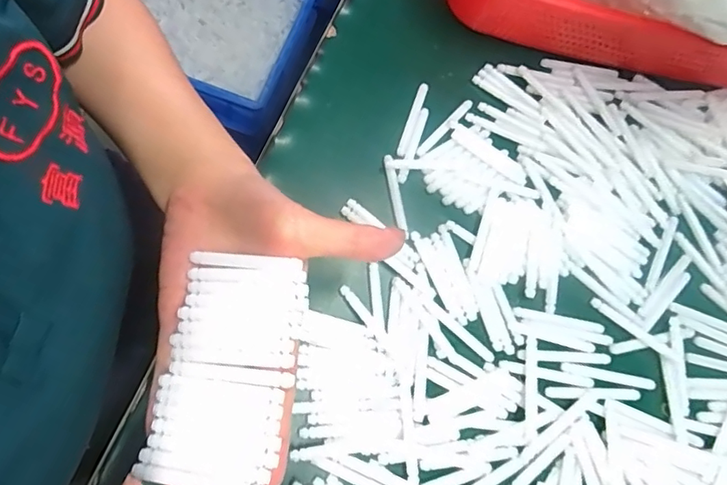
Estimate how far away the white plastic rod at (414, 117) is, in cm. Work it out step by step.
Edges: (427, 84), (402, 159)
Physical size ≈ 5.7 cm
Size in the image = √((427 - 402)² + (159 - 84)²) = 79 px
Focal length ≈ 520 px
Distance = focal length × physical size / size in the image = 520 × 5.7 / 79 = 37.5 cm
